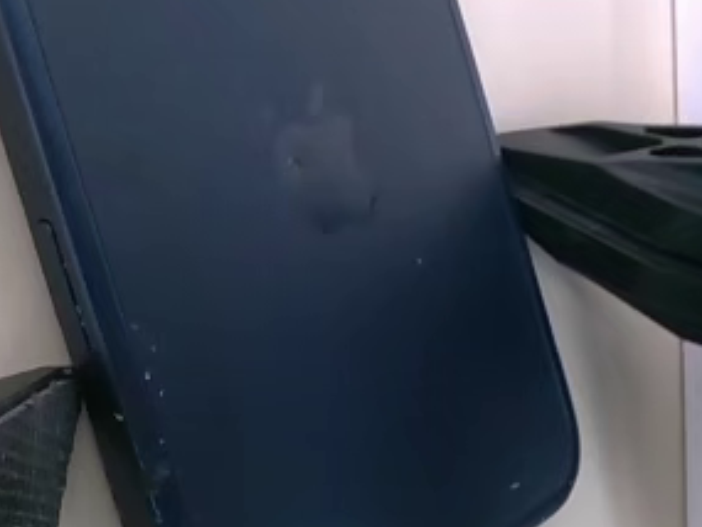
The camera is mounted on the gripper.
**Question:** Range to the phone at (252, 190)?
**Answer:** Approximately 111 millimeters

**Question:** What distance separates the spot at pixel (466, 114) from the camera?
**Answer:** Approximately 143 millimeters

**Question:** Looking at this photo, what's the depth of the spot at pixel (48, 488)?
**Answer:** Approximately 86 millimeters

